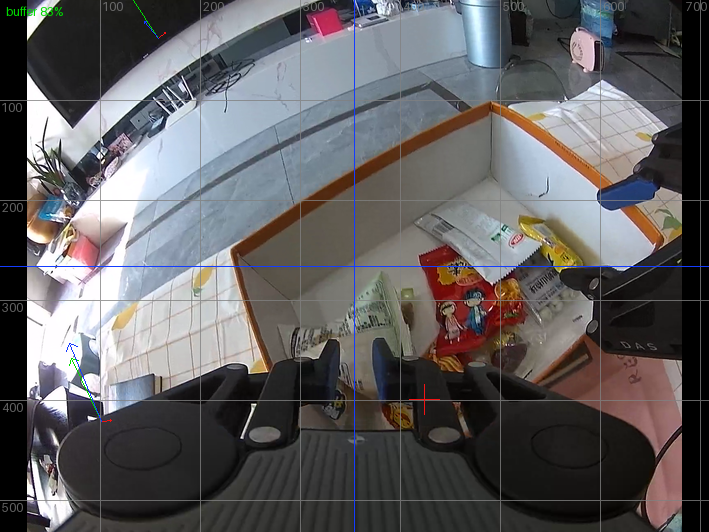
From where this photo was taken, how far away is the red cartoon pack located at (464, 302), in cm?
24.3
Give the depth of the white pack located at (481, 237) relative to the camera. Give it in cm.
26.5
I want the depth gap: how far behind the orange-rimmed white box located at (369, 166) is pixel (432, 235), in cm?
7.3
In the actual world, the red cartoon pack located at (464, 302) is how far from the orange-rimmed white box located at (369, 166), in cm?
14.1
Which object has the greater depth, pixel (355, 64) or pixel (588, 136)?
pixel (355, 64)
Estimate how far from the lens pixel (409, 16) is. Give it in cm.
104.1
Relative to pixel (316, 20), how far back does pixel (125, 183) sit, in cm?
16.2
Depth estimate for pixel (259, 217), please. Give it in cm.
105.0
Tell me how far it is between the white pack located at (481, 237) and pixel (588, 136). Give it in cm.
29.8
